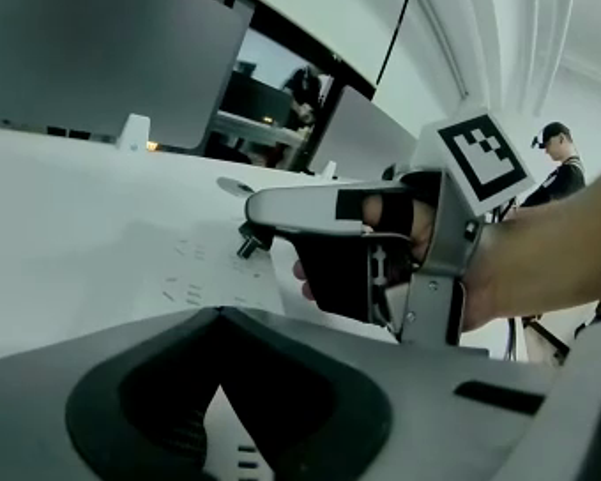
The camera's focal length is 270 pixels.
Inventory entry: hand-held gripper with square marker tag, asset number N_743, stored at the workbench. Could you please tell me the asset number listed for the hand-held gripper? Asset number N_743
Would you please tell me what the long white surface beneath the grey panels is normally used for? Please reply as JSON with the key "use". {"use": "working at or placing things on"}
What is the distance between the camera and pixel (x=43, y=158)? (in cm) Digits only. 19.5
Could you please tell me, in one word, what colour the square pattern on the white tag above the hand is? Black
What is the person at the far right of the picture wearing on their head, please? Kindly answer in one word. Cap
